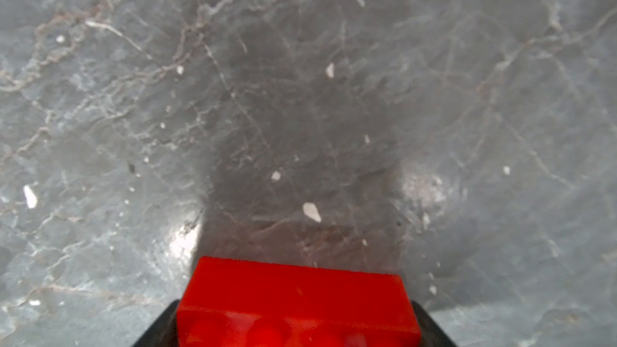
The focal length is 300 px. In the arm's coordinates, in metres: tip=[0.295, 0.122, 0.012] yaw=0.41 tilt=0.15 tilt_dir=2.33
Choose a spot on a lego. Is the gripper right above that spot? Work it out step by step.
Lego: pixel (303, 337)
Spot straight below the gripper: (300, 315)
Gap right in the picture ≈ 0.001 m
Gap up in the picture ≈ 0.008 m (measured in the arm's xy plane; from this camera angle, the point appears below the landing spot)
Picture right, in the arm's axes = (cos(yaw), sin(yaw)) = (cos(0.41), sin(0.41)) = (0.917, 0.399)
Picture up, in the arm's axes = (-sin(yaw), cos(yaw)) = (-0.399, 0.917)
Move = gap right × picture right + gap up × picture up = 0.001 × (0.917, 0.399) + 0.008 × (-0.399, 0.917) = (-0.002, 0.008) m
Target = tip + move = (0.295, 0.122) + (-0.002, 0.008) = (0.293, 0.130) m
Length of the move = √((-0.002)² + 0.008²) = 0.008 m
Lined up (within 0.02 m)? 0.008 < 0.02, so yes
